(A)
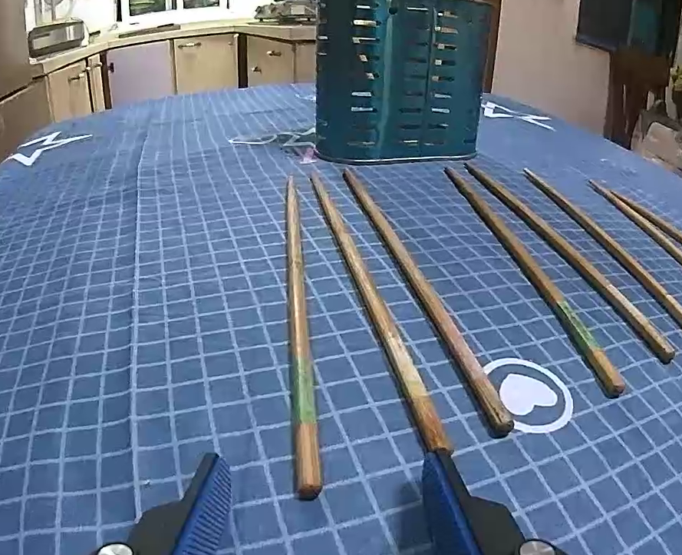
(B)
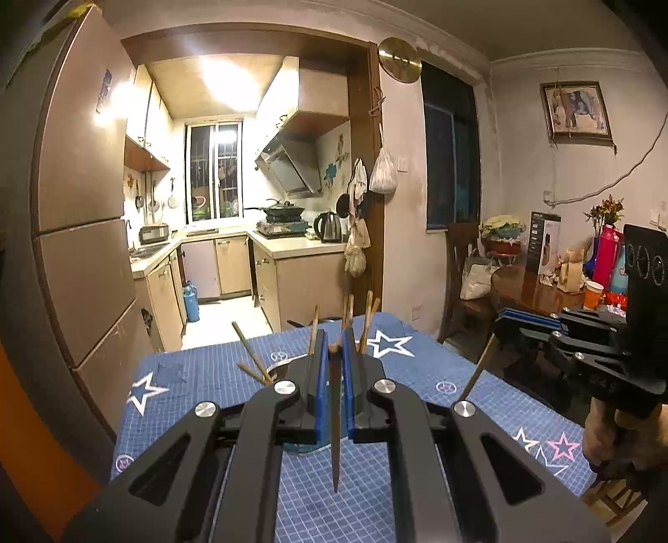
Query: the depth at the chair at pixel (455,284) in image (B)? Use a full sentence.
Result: Measured from the camera, the chair at pixel (455,284) in image (B) is 174.8 cm away.
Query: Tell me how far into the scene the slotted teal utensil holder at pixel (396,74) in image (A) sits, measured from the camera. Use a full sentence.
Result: The depth of the slotted teal utensil holder at pixel (396,74) in image (A) is 32.8 cm.
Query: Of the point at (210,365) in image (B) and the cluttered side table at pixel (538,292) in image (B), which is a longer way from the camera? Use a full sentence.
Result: Of the point at (210,365) in image (B) and the cluttered side table at pixel (538,292) in image (B), the camera is farther from the cluttered side table at pixel (538,292) in image (B).
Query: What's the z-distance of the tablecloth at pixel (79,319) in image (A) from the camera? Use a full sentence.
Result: The tablecloth at pixel (79,319) in image (A) is at a depth of 18.1 cm.
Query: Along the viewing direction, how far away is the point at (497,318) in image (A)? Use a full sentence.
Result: Looking through the camera, the point at (497,318) in image (A) is about 19.3 cm away.
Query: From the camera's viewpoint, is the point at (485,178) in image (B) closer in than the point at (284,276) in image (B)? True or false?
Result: False
